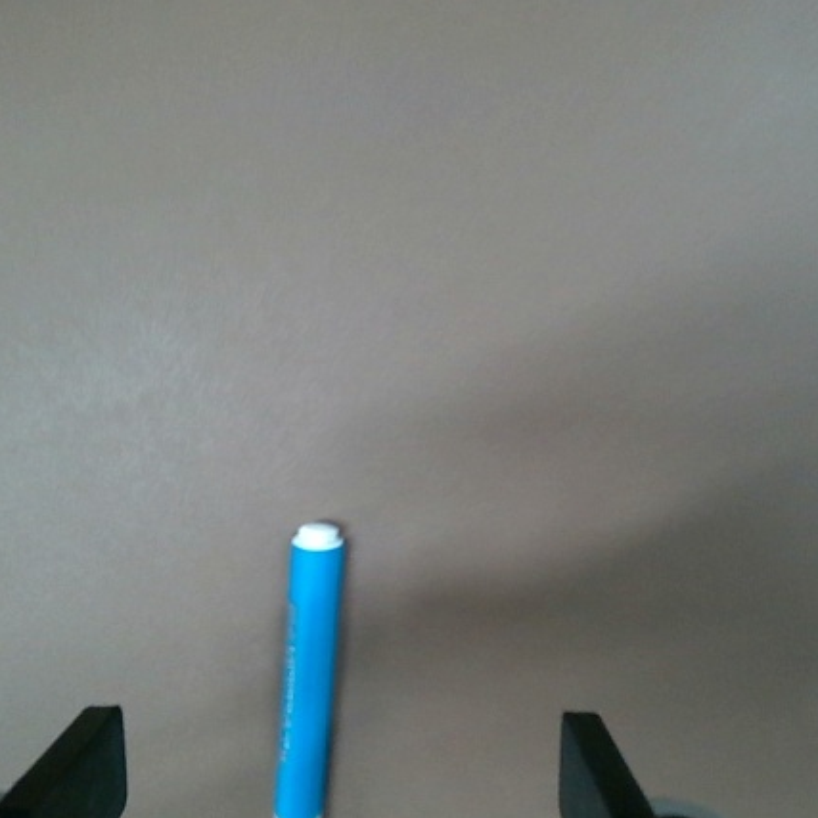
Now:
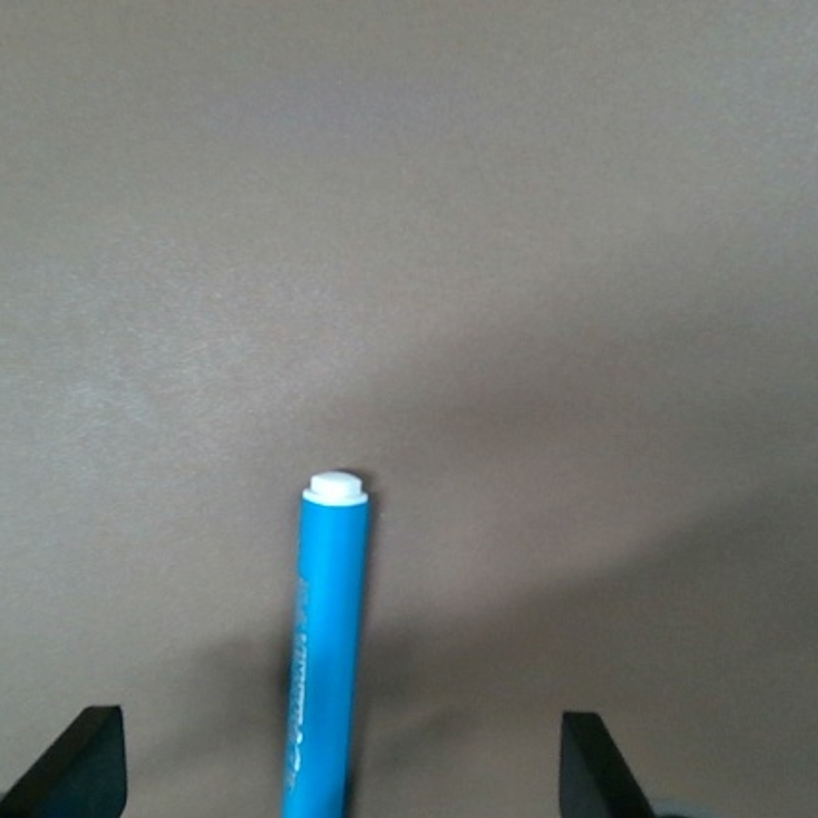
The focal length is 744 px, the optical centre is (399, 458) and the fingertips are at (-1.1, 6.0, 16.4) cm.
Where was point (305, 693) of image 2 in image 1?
[293, 691]
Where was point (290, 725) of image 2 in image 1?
[281, 713]
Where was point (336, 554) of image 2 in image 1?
[319, 588]
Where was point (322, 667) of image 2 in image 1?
[307, 674]
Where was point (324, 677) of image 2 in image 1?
[309, 681]
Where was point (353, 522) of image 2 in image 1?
[332, 563]
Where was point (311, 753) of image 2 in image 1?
[299, 736]
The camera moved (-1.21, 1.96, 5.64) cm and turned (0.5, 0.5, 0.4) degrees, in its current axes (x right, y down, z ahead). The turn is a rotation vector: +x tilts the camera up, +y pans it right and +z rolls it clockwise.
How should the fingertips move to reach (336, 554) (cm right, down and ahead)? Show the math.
In image 1: (319, 588)
Lens distortion: small
Without the rotation = (319, 588) rotated by (-0.5, -0.5, -0.4) degrees = (313, 595)
Shift in y = 595 − 554 = 41 px
Pixels from centre = 595 − 458 = 137 px
Depth = (focal length × move down − pixels from centre × move ahead) / shift = (744 × 1.96 − 137 × 5.64) / 41 = (1458.24 − 772.68) / 41 = 685.56 / 41 = 16.7 cm
Right of the camera = (x − centre x) × depth / focal length = (336 − 399) × 16.7 / 744 = -1.4 cm
Down from the camera = (y − centre y) × depth / focal length = (554 − 458) × 16.7 / 744 = 2.2 cm
From the fingertips = (right, down, depth) − fingertips = (-1.4, 2.2, 16.7) − (-1.1, 6.0, 16.4) = (-0.3, -3.8, 0.3) cm
Between the fingers? no
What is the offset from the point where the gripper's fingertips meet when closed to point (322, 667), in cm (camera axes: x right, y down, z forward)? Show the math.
In image 1: (307, 674)
Lens distortion: small
Without the rotation = (307, 674) rotated by (-0.5, -0.5, -0.4) degrees = (302, 682)
Shift in x = 302 − 322 = -20 px
Pixels from centre = 302 − 399 = -97 px
Depth = (focal length × move right − pixels from centre × move ahead) / shift = (744 × (-1.21) − (-97) × 5.64) / (-20) = (-900.24 − (-547.08)) / (-20) = -353.16 / (-20) = 17.7 cm
Right of the camera = (x − centre x) × depth / focal length = (322 − 399) × 17.7 / 744 = -1.8 cm
Down from the camera = (y − centre y) × depth / focal length = (667 − 458) × 17.7 / 744 = 5.0 cm
From the fingertips = (right, down, depth) − fingertips = (-1.8, 5.0, 17.7) − (-1.1, 6.0, 16.4) = (-0.7, -1.0, 1.3) cm
Between the fingers? maybe
